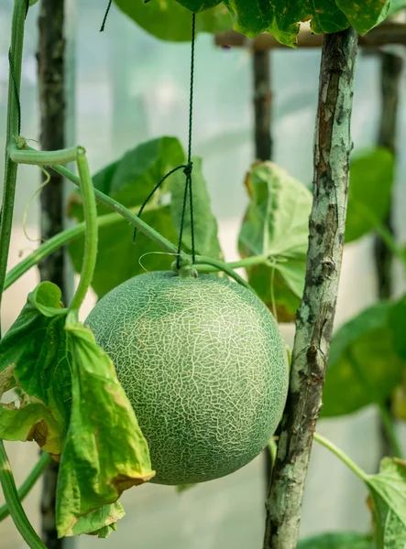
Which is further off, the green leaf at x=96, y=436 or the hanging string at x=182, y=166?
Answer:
That's the hanging string.
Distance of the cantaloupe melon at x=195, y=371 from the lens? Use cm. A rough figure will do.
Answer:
Roughly 75 centimetres from the viewpoint.
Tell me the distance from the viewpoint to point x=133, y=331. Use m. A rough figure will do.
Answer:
0.76 metres.
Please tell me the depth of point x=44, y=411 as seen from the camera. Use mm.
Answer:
Close to 762 millimetres.
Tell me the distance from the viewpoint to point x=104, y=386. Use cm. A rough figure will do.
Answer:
Close to 68 centimetres.
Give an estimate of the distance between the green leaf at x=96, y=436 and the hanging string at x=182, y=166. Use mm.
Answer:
Straight line: 242 millimetres.
